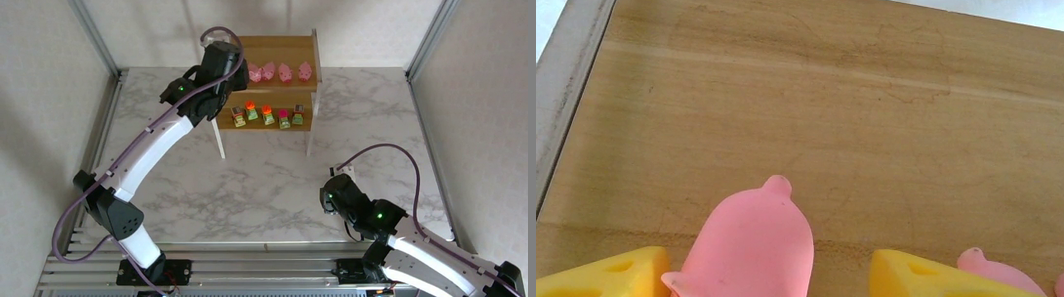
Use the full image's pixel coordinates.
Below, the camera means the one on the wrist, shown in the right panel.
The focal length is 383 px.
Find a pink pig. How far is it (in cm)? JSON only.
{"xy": [744, 278], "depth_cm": 7.9}
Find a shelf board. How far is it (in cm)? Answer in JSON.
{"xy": [827, 102], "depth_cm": 14.4}
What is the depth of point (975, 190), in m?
0.134
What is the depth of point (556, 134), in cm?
9.5
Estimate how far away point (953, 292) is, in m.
0.070
